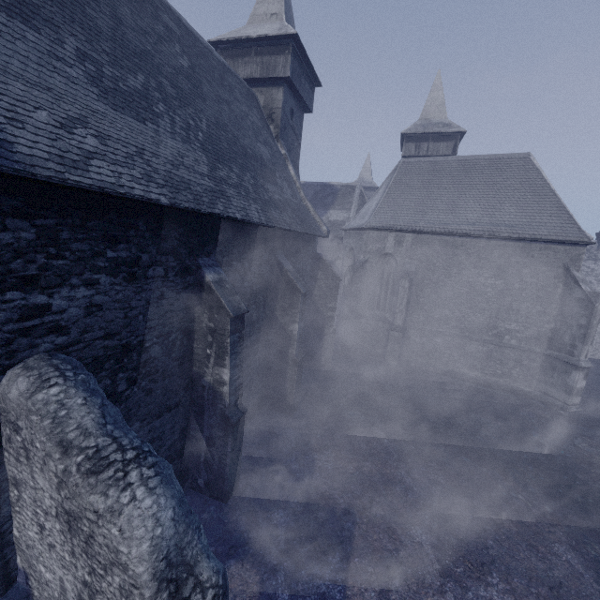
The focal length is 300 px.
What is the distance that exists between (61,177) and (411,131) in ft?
80.5

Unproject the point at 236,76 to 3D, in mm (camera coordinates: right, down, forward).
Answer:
(-2696, -9526, 12781)

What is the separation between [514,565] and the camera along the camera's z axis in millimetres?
6582

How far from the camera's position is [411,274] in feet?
52.7

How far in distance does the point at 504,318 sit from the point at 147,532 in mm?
16684

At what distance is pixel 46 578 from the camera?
3.83 m

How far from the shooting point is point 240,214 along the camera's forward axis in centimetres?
742

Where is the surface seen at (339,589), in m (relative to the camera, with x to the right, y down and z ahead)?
(0.77, 5.60, 5.81)

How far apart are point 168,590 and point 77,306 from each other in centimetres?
370

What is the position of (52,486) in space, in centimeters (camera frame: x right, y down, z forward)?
(-278, 209, 338)

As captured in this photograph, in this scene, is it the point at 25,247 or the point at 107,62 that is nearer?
the point at 25,247

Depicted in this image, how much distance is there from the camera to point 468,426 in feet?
39.0

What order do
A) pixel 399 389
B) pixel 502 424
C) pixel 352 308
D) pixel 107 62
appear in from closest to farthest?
pixel 107 62, pixel 502 424, pixel 399 389, pixel 352 308

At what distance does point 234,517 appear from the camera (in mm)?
7094

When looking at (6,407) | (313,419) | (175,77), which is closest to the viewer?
(6,407)

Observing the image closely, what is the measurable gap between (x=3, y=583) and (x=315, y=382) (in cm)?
1133

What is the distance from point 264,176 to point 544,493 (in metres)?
13.4

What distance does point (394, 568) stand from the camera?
6.29 m

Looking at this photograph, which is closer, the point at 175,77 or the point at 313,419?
the point at 175,77

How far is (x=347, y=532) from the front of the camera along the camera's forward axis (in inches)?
275

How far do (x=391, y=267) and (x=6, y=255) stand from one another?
1661 cm

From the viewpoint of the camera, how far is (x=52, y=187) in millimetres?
3865

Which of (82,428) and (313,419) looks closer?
(82,428)
